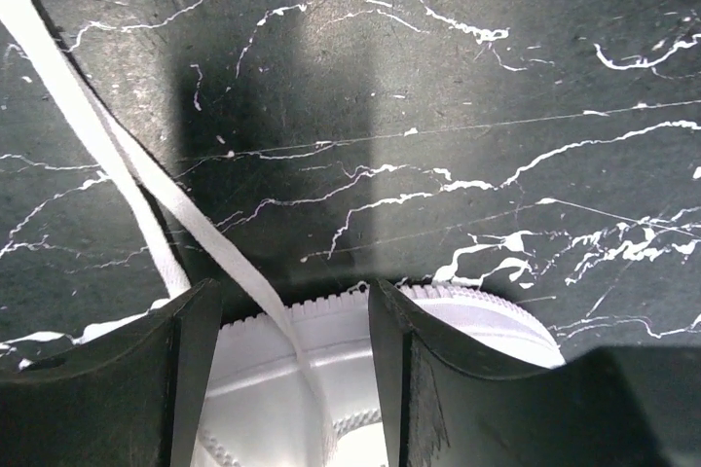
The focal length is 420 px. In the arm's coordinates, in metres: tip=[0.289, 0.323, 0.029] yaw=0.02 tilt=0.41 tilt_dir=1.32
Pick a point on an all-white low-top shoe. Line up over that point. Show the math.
All-white low-top shoe: at (260, 430)
Going straight down, the gripper lands at: (289, 270)
Offset right in the picture ≈ -0.014 m
Offset up in the picture ≈ -0.033 m
Picture right, in the arm's axes = (cos(yaw), sin(yaw)) = (cos(0.02), sin(0.02)) = (1.000, 0.020)
Picture up, in the arm's axes = (-sin(yaw), cos(yaw)) = (-0.020, 1.000)
Move = offset right × picture right + offset up × picture up = -0.014 × (1.000, 0.020) + (-0.033) × (-0.020, 1.000) = (-0.013, -0.033) m
Goal = tip + move = (0.289, 0.323) + (-0.013, -0.033) = (0.276, 0.290) m
Length of the move = √((-0.013)² + (-0.033)²) = 0.035 m
Lined up before the move (within 0.02 m)? 0.035 ≥ 0.02, so no
